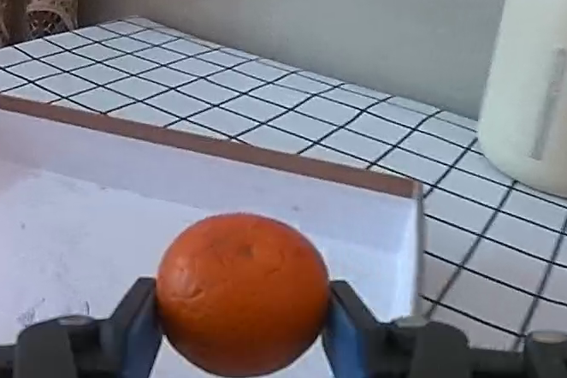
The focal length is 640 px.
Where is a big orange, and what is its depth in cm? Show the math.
Pixel: (242, 289)
Edges: (156, 295), (327, 295)
Span in the image = 327 - 156 = 171 px
Physical span ≈ 3.5 cm
Depth = focal length × physical span / span in the image = 640 × 3.5 / 171 = 13.1 cm
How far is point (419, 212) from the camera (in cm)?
30.1
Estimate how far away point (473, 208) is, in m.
0.395
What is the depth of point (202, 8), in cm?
70.0
